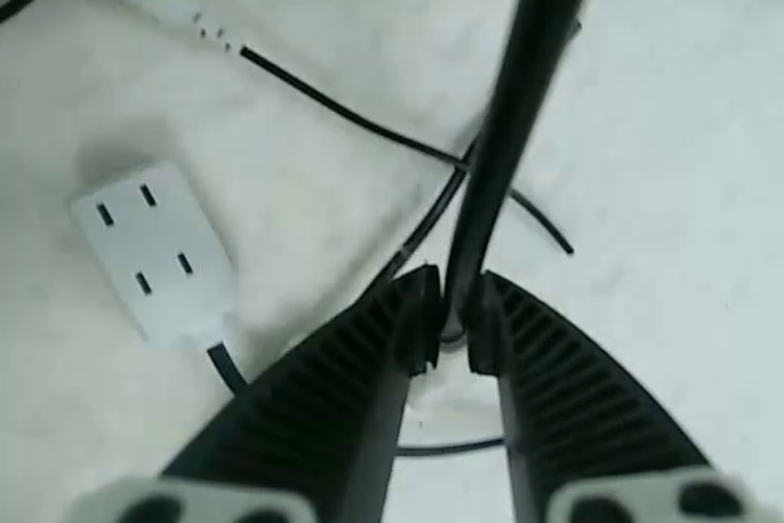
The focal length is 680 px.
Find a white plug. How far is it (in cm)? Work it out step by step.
Location: (160, 252)
Edges: (119, 180), (212, 345)
Apparent size = √((212 − 119)² + (345 − 180)²) = 189 px
True size ≈ 5.8 cm
Depth = focal length × true size ÷ apparent size = 680 × 5.8 ÷ 189 = 20.9 cm
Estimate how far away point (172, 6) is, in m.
0.200
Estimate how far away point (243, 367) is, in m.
0.223
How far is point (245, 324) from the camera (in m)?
0.221
